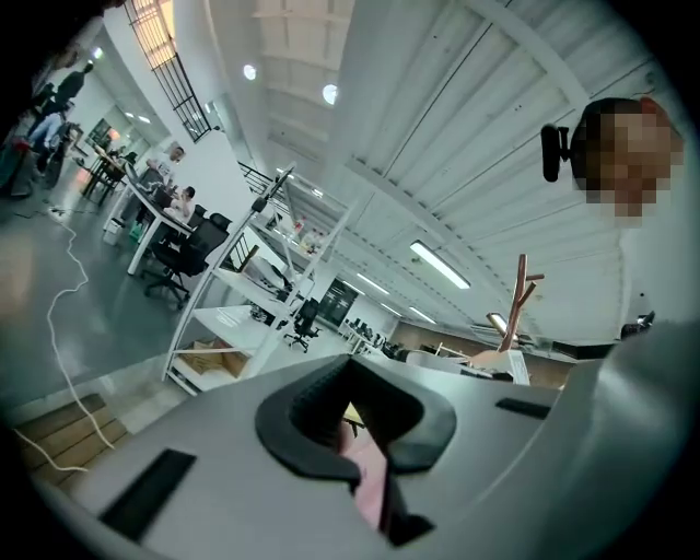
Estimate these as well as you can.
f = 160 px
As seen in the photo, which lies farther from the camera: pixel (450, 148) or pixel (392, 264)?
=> pixel (392, 264)
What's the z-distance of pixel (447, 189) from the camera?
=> 156 cm
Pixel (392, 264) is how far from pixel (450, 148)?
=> 286 cm
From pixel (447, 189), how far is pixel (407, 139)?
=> 70 cm
